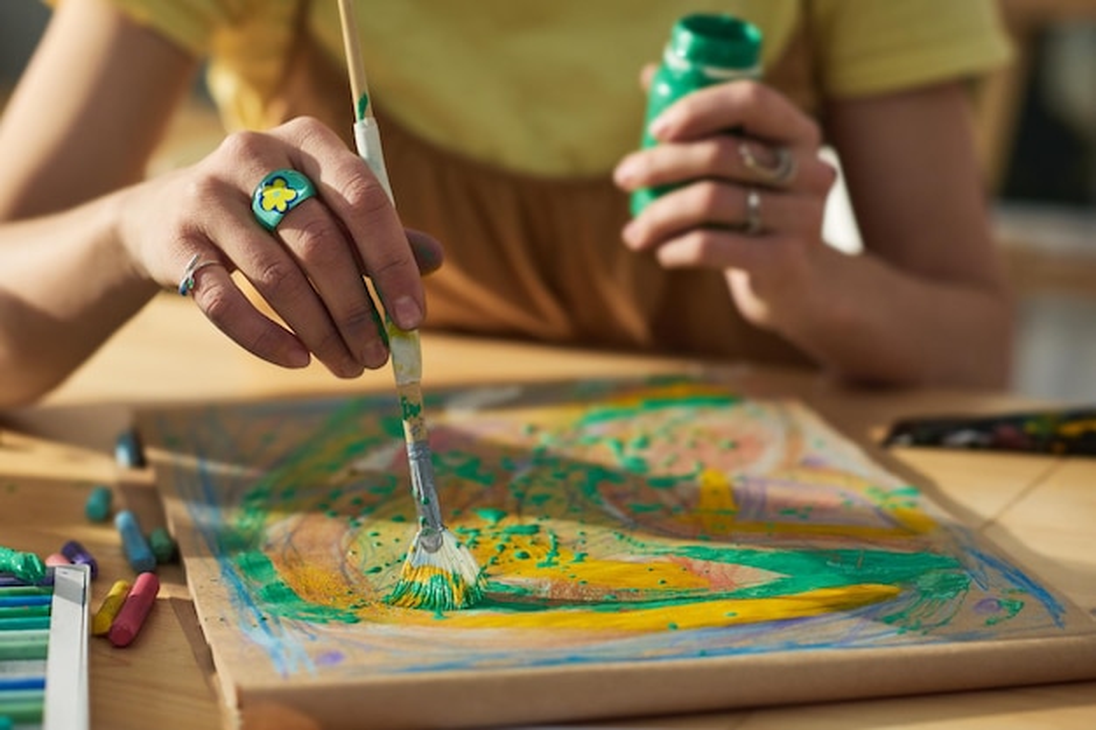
Query: Let me know the depth of the pink pastel stick near x=133, y=610.
Result: ~56.4 centimeters.
Query: I'd like the distance from the camera to the green gouache bottle.
Result: ~70.8 centimeters.
Query: What's the z-distance of the surface at x=1070, y=571 from the camera?
Result: ~60.9 centimeters.
Query: Please tell me the depth of the surface at x=1058, y=554 as seen from the camera.
Result: ~62.3 centimeters.
Query: What's the z-distance of the surface at x=72, y=412 from the camera?
Result: ~73.9 centimeters.
